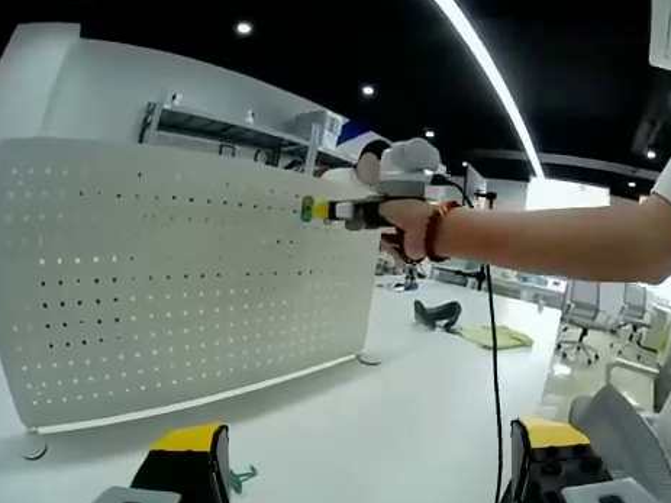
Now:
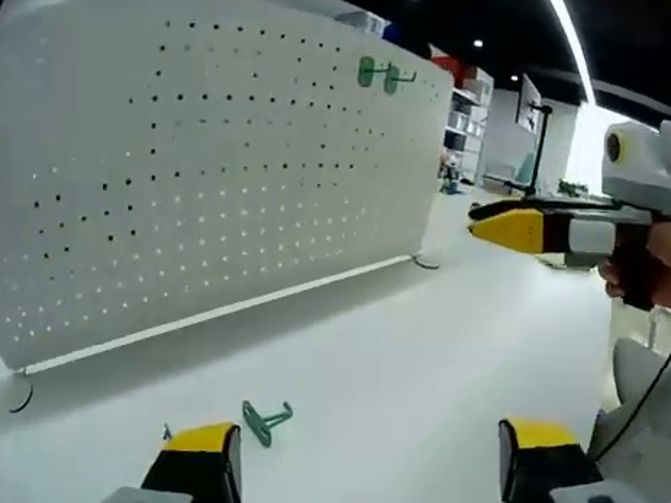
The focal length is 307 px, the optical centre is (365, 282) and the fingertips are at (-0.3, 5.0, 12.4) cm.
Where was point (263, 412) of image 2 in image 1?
[236, 470]
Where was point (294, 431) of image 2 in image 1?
[262, 488]
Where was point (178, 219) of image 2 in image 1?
[151, 313]
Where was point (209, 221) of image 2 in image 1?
[174, 316]
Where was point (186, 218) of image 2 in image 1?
[156, 312]
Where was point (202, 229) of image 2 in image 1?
[169, 322]
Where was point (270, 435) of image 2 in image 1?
[241, 487]
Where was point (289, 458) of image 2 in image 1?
out of view
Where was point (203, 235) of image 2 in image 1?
[170, 327]
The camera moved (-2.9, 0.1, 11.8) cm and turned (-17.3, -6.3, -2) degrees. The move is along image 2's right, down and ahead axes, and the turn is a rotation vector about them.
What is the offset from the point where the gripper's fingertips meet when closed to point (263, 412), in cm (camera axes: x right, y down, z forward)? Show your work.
Same point in image 1: (236, 470)
Lens distortion: too large to triangulate
Estimated depth ≈ 24.5 cm
Right of the camera ≈ -9.1 cm
Down from the camera ≈ 11.6 cm
Offset = (right, down, depth) - fingertips = (-9.1, 11.6, 24.5) - (-0.3, 5.0, 12.4) = (-8.8, 6.6, 12.1) cm
Is that point where the fingertips would close? no
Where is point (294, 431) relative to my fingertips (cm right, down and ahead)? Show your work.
Same point in image 1: (262, 488)
Lens distortion: too large to triangulate
Estimated depth ≈ 23.5 cm
Right of the camera ≈ -6.0 cm
Down from the camera ≈ 12.7 cm
Offset = (right, down, depth) - fingertips = (-6.0, 12.7, 23.5) - (-0.3, 5.0, 12.4) = (-5.7, 7.7, 11.1) cm
Is that point where the fingertips would close? no
